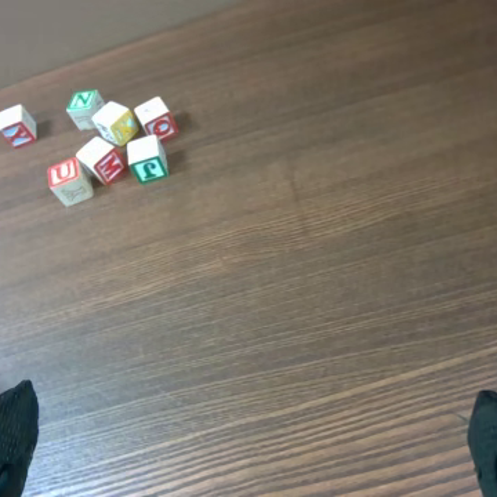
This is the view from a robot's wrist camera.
How far off are the gripper fingertips from the teal-printed wooden letter cube at (145, 152)?
[a] 368 mm
[b] 207 mm
[c] 654 mm
[d] 1164 mm
Answer: a
